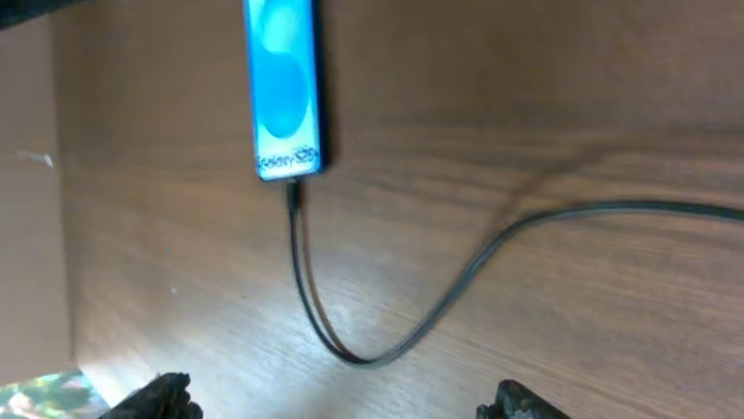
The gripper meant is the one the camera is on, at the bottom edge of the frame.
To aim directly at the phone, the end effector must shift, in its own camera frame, up.
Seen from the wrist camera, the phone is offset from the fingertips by 4 cm to the left.
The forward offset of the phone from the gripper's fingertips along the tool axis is 27 cm.
